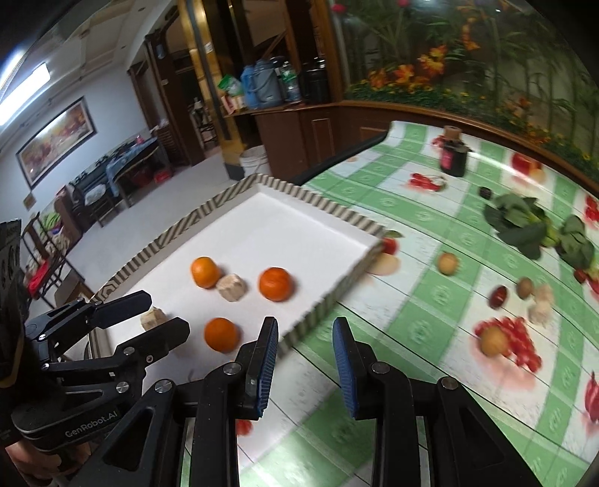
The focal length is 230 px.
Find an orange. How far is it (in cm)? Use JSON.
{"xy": [275, 284], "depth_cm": 21.1}
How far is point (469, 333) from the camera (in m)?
0.165
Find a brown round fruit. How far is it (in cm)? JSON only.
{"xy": [493, 335], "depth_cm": 13.7}
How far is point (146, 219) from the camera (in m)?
2.235
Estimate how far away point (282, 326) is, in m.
0.206
